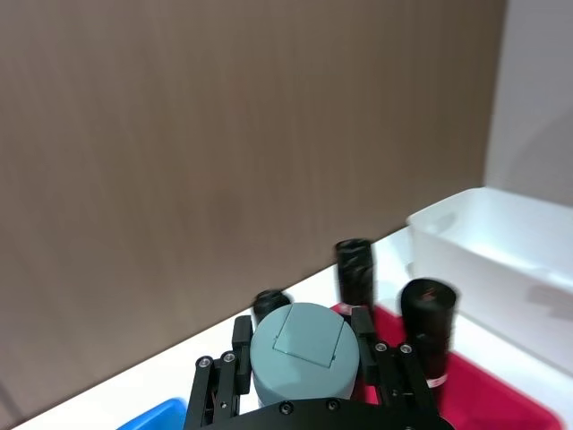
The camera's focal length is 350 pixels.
closer one (pixel 210,14, pixel 303,179) = Pixel 210,14.
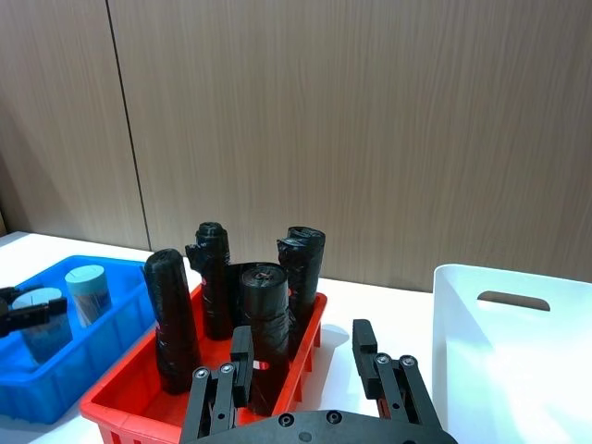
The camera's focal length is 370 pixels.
closer one (pixel 171,284, pixel 399,277) = Pixel 171,284.
